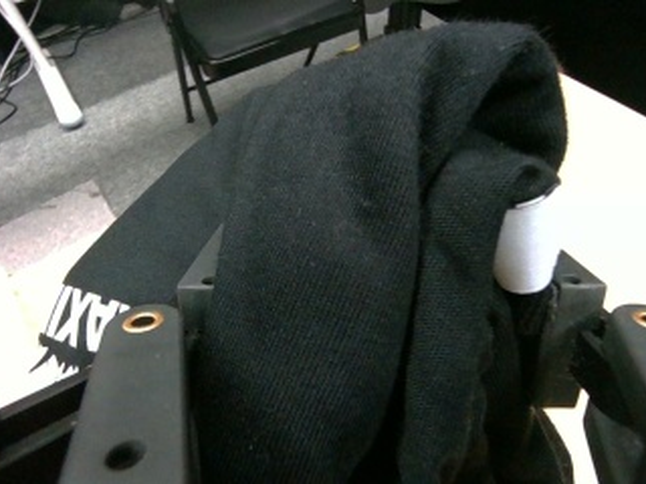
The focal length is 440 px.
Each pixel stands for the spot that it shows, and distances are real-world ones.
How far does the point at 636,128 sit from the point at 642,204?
107mm

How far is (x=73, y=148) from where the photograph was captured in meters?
1.417

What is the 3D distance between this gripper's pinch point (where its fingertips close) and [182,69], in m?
1.166

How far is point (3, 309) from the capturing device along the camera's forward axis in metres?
0.285

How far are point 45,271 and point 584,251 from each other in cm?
43.3

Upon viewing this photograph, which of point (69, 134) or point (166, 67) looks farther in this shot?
point (166, 67)

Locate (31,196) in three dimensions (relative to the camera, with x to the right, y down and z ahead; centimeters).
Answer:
(-85.3, -13.3, 130.3)

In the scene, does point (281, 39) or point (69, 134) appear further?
point (69, 134)

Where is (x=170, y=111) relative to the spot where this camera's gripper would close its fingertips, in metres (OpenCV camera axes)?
(-0.528, -0.448, 1.384)

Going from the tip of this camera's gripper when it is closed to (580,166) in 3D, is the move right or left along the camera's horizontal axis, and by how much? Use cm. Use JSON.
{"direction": "right", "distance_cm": 22.6}

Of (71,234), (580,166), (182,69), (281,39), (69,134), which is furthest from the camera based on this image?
(69,134)

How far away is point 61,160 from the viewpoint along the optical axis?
4.547 feet

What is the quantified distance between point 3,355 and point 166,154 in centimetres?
115.1

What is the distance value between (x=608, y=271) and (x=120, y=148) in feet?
4.629

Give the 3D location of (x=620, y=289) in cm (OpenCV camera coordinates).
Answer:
(22.5, 3.6, 32.2)

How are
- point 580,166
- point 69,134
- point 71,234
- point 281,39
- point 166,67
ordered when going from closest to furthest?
point 580,166, point 281,39, point 71,234, point 69,134, point 166,67

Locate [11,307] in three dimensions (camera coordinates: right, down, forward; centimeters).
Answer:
(-20.1, 4.2, 28.7)

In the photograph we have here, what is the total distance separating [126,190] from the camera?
50.63 inches

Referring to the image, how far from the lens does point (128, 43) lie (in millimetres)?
1783

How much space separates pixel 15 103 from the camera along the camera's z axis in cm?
158.9

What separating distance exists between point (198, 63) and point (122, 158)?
1.839 ft

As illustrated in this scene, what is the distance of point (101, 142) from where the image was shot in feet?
4.677

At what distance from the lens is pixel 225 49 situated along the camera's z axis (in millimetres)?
932

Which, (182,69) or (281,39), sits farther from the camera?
(182,69)

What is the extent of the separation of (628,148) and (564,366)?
1.406ft

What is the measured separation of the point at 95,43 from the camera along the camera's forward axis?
180.0 cm
